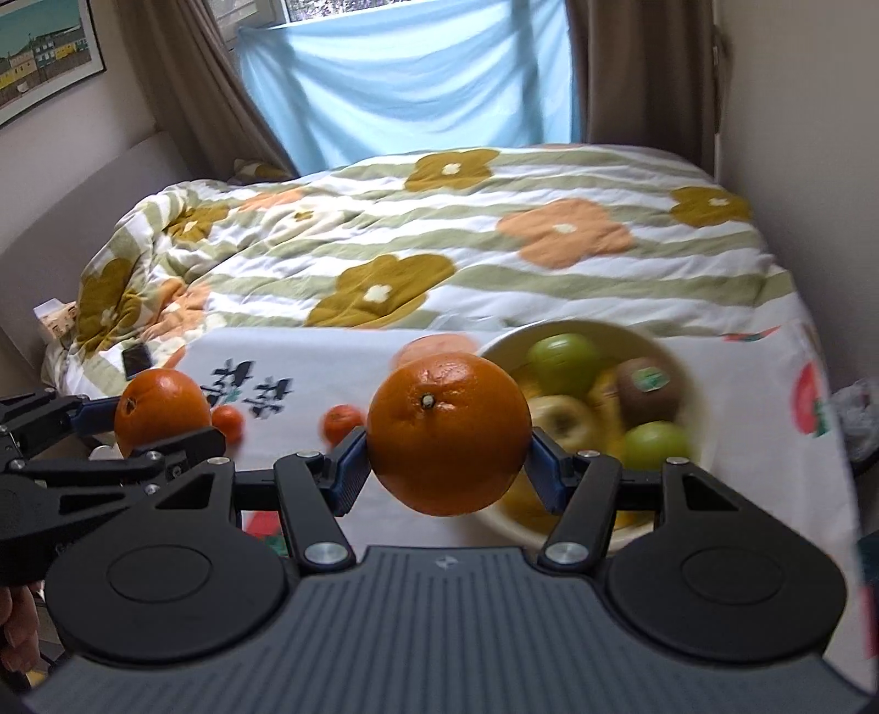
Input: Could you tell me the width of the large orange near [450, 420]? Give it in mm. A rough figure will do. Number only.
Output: 50
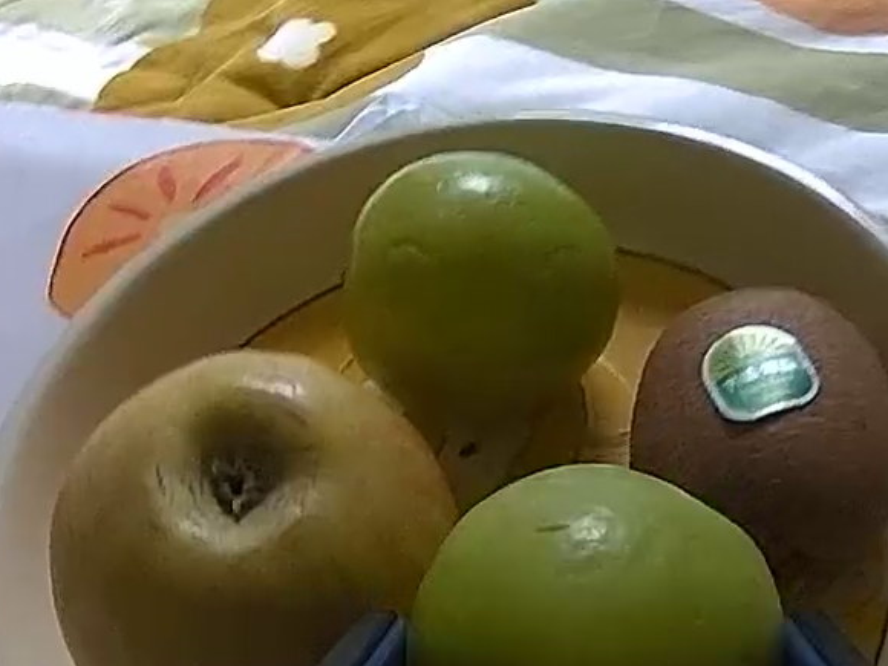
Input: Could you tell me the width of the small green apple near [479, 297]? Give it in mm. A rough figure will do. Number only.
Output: 56
